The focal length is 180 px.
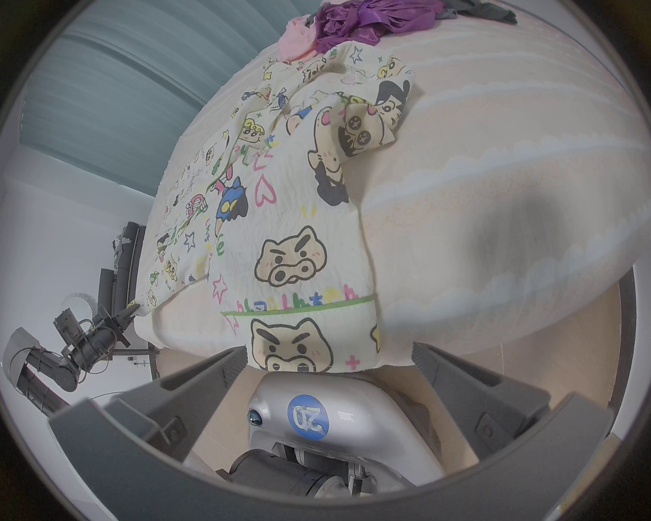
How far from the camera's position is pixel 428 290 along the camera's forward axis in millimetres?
88

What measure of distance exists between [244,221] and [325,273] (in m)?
0.08

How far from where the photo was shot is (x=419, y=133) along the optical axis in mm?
104

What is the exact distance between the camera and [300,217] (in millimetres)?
120

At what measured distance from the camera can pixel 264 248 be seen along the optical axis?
0.411 feet

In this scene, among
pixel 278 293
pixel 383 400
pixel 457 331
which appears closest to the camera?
pixel 457 331

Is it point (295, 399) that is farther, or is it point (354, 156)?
point (295, 399)

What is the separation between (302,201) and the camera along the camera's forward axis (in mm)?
117

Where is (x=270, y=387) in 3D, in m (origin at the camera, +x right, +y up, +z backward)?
(-0.113, -0.267, -0.313)

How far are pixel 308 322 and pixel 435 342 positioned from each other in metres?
0.08

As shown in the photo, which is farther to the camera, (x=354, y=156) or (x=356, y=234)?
(x=354, y=156)

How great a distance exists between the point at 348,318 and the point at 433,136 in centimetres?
14.1

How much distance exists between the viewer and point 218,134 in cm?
27.2

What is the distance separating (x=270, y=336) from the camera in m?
0.11

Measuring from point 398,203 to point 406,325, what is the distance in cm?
7.4

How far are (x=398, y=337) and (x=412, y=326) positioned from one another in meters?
0.01

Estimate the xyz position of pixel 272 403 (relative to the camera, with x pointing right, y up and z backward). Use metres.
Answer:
(-0.113, -0.311, -0.310)

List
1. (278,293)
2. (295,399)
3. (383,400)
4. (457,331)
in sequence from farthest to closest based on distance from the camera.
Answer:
(295,399), (383,400), (278,293), (457,331)

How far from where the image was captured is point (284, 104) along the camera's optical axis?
18.0 cm

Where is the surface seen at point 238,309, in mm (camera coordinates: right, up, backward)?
(-68, -39, -130)

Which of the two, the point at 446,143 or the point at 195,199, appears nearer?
the point at 446,143

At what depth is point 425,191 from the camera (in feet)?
0.32

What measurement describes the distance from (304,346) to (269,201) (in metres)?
0.10
